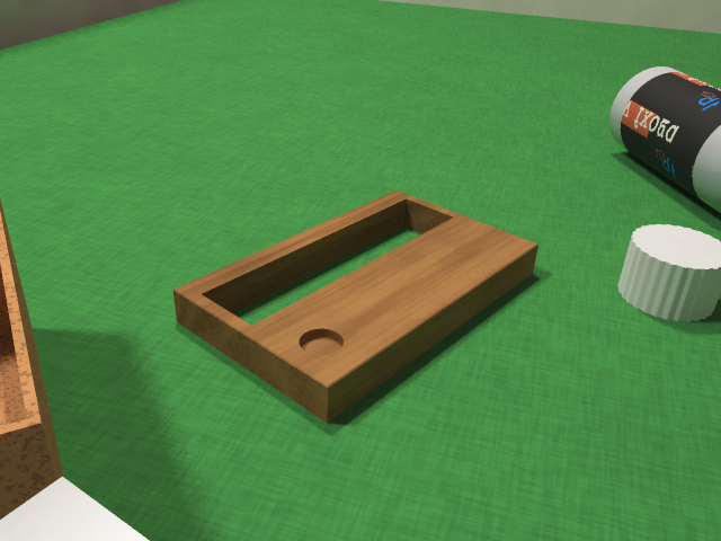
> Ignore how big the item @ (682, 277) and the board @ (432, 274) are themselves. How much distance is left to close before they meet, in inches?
1.6
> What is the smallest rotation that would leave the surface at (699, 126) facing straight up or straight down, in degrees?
56
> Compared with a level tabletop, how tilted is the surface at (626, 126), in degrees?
82
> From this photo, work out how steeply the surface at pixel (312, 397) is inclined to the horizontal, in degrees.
90
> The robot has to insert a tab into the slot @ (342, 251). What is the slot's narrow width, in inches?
1.2
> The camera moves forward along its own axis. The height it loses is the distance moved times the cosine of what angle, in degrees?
60
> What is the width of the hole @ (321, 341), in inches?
0.6
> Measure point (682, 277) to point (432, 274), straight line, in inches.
4.2
